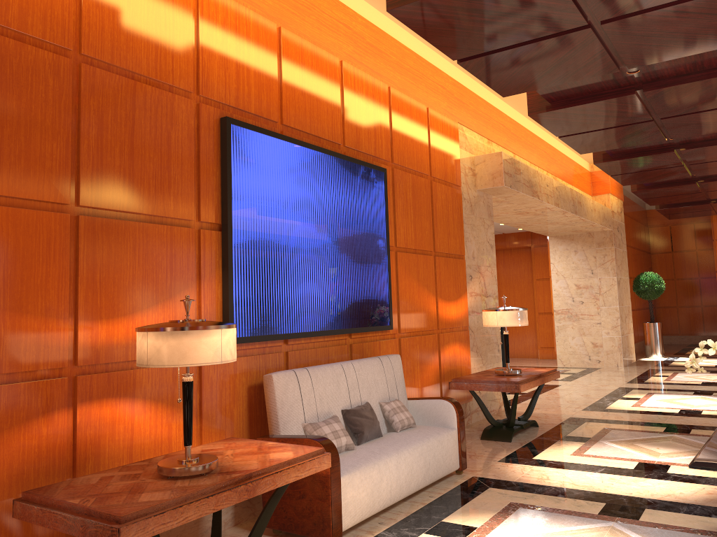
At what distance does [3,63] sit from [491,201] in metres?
6.17

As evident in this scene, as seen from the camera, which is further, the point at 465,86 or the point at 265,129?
the point at 465,86

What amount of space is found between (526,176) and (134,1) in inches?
231

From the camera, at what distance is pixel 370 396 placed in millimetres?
4633

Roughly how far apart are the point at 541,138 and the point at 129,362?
8.41 metres

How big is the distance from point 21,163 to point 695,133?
7285 millimetres

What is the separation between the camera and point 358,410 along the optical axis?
4.37 meters

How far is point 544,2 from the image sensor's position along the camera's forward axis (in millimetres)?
4070

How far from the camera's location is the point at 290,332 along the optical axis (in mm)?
4332

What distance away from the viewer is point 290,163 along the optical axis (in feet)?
14.8

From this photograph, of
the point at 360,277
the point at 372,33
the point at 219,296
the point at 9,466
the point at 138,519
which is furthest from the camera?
the point at 372,33

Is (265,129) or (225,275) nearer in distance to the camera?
(225,275)

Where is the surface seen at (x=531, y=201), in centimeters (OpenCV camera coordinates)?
(241, -59, 863)

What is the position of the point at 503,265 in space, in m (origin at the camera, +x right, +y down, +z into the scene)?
(3.62, 0.54, 15.54)

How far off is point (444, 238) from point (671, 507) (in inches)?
134

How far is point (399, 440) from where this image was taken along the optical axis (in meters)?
4.34

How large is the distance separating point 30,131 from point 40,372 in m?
1.14

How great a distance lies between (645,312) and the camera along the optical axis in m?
16.8

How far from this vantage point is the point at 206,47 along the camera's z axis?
3.97 meters

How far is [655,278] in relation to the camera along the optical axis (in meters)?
14.0

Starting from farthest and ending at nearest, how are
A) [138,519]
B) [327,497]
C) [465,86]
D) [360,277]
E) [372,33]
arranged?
[465,86]
[372,33]
[360,277]
[327,497]
[138,519]

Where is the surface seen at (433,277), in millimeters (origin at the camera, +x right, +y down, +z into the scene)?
(763, 351, 6351)

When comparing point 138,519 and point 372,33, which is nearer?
point 138,519
